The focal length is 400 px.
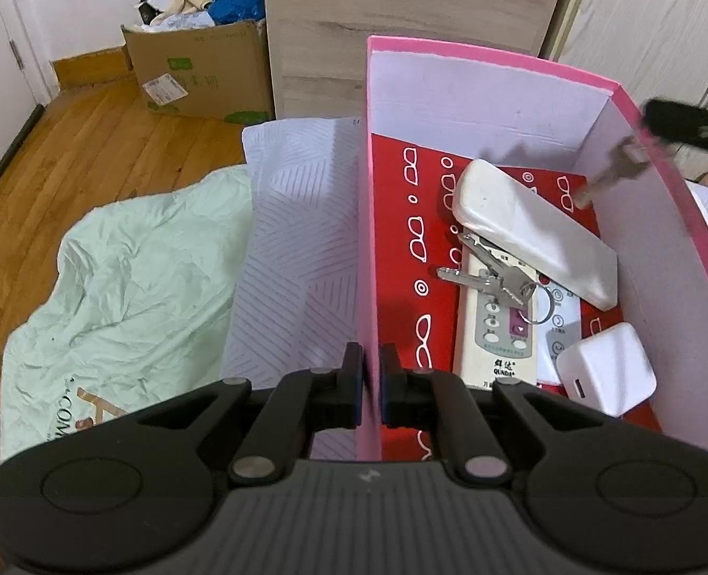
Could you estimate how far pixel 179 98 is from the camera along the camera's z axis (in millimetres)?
776

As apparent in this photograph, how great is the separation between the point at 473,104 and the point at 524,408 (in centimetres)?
25.4

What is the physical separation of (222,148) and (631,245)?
797 millimetres

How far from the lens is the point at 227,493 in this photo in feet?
0.186

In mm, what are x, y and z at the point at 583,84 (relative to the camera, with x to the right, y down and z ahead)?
(177, -154, 238)

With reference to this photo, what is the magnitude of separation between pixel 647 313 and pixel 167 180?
84.8 cm

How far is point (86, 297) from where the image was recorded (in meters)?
0.558

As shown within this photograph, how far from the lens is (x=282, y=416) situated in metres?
0.080

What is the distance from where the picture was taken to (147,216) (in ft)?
2.168

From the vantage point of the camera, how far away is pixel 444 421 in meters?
0.076

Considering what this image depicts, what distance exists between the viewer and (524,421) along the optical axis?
0.238 ft

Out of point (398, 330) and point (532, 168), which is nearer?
point (398, 330)

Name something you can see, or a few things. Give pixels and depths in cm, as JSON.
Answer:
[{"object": "pink box", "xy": [681, 230], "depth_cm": 18.3}]

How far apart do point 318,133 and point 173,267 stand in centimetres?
42.8

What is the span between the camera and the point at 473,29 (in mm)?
502

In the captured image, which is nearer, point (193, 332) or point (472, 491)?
point (472, 491)

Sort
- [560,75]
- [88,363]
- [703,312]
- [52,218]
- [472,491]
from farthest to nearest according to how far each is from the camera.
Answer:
[52,218], [88,363], [560,75], [703,312], [472,491]

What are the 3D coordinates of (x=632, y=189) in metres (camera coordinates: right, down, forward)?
(0.206, -0.070, 0.233)
